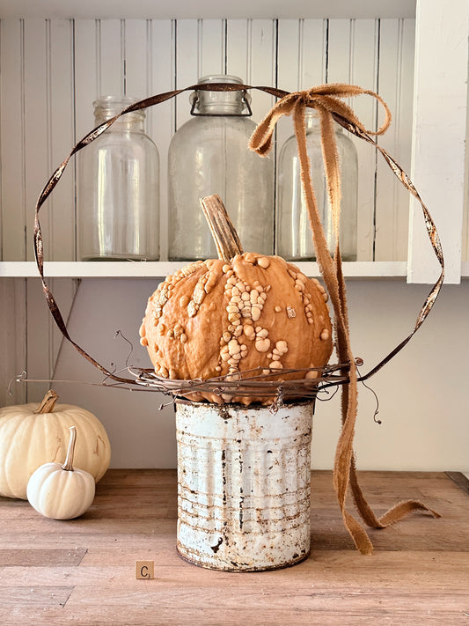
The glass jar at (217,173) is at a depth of 1322 mm.
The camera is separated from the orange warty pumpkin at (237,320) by 1015 mm.
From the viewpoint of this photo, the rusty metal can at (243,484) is 1047 mm away.
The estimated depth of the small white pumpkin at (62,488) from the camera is 1183 mm.
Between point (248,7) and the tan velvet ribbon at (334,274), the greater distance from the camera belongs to point (248,7).
